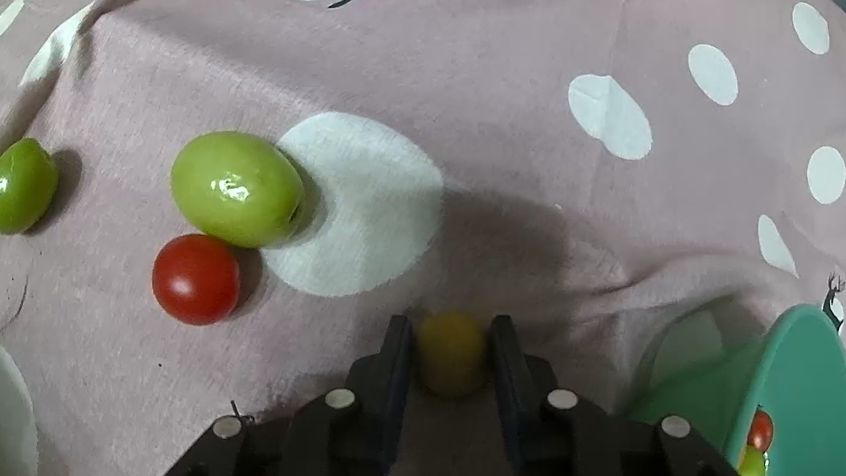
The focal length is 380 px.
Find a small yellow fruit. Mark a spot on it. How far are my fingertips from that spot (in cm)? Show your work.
Where the fingertips would meet: at (457, 337), depth ~ 12.9 cm
Small yellow fruit: at (452, 355), depth ~ 10.9 cm
Forward = object depth - fingertip depth = 10.9 - 12.9 = -2.0 cm
Right of the fingertips ~ -0.2 cm
Down from the fingertips ~ 0.0 cm
Distance = sqrt(forward**2 + right**2 + down**2) = sqrt((-2.0)**2 + (-0.2)**2 + 0.0**2) = 2.0 cm
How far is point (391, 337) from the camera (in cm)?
10.5
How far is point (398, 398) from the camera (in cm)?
8.6
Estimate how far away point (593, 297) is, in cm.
12.4
